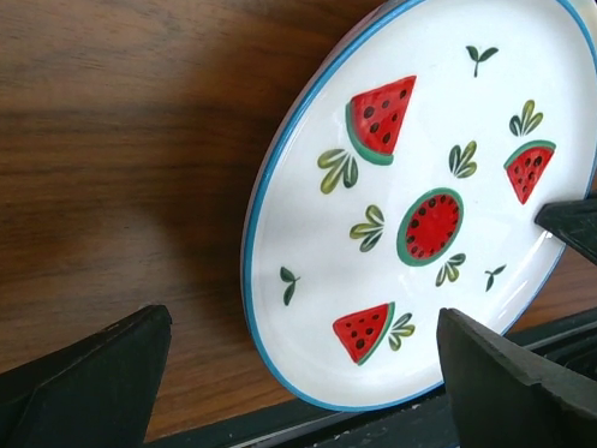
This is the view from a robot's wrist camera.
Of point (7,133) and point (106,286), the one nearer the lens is point (7,133).
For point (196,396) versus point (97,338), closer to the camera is point (97,338).
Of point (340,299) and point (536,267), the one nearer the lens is point (340,299).
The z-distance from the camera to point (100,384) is 102mm.
